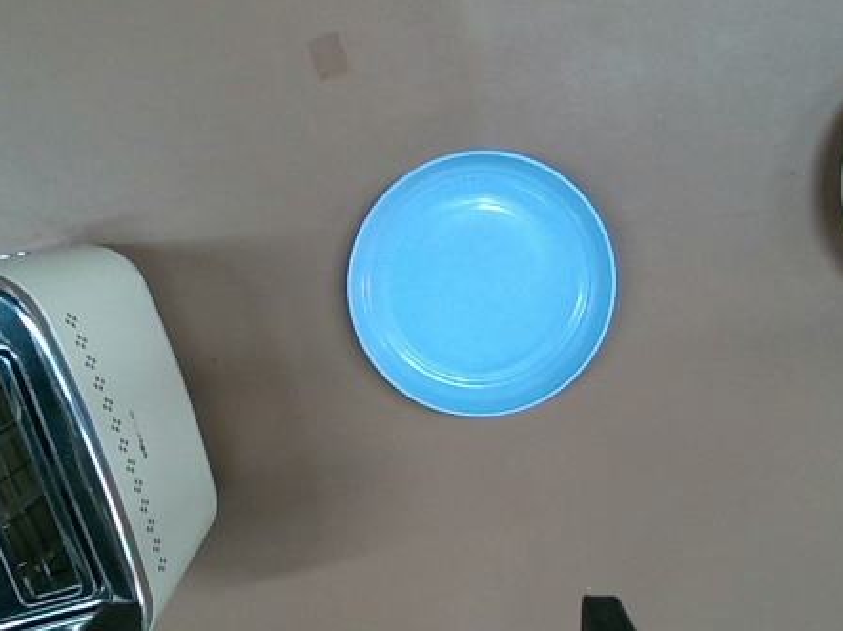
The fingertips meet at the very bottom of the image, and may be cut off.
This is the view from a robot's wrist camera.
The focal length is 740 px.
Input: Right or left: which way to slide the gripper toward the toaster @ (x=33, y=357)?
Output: left
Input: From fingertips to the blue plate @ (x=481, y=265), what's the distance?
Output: 16.4 in
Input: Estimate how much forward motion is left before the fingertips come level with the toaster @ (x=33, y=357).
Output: 9.0 in
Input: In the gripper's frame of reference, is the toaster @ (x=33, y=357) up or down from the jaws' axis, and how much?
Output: up by 1.2 in
